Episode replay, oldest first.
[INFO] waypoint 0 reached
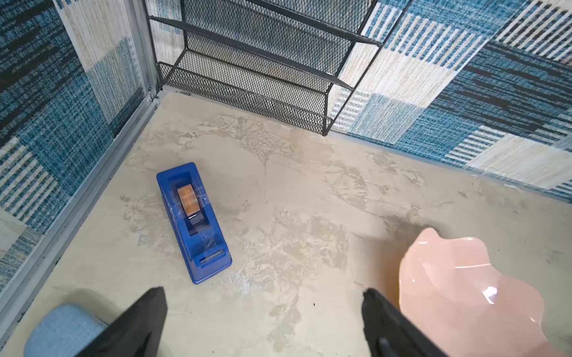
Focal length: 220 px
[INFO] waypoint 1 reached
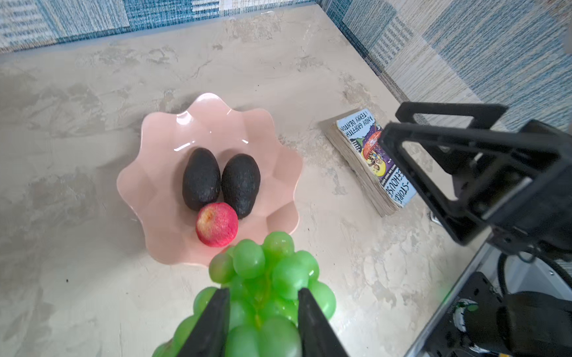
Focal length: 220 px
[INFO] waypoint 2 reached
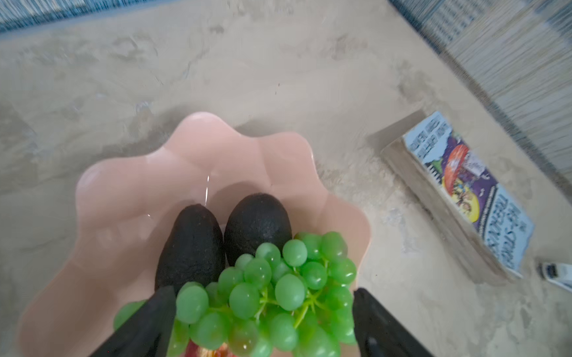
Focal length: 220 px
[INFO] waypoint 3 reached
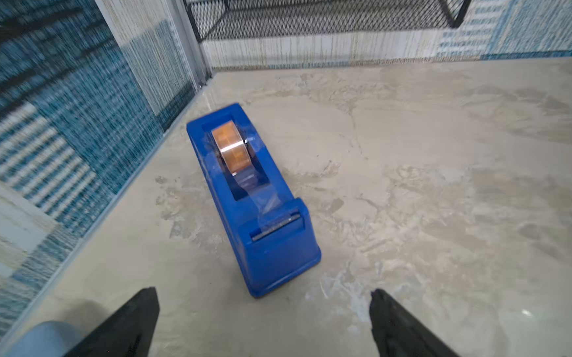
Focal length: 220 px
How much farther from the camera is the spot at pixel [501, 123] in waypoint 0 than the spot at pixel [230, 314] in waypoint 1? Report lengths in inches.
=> 18.4 inches
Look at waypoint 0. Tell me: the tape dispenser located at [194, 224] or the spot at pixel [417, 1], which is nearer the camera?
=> The tape dispenser located at [194, 224]
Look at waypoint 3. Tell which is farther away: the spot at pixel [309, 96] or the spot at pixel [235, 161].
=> The spot at pixel [309, 96]
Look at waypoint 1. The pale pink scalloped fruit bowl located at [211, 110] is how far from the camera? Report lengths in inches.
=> ~14.0 inches
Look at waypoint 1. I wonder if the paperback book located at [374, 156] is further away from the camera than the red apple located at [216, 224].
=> Yes
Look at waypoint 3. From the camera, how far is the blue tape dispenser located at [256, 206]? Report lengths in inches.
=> ~6.3 inches
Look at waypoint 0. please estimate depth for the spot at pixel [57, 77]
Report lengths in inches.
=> ~11.0 inches
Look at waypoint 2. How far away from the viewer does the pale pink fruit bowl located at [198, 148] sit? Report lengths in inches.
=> ~8.3 inches
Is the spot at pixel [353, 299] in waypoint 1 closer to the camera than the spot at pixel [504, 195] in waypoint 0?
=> Yes
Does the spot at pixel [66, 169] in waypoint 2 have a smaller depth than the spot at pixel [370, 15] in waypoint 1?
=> Yes
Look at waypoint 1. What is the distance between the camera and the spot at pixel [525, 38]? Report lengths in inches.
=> ~18.7 inches
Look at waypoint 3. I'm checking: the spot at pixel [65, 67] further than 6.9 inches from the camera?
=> Yes
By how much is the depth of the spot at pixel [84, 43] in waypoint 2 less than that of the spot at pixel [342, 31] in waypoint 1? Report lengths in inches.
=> 19.0 inches
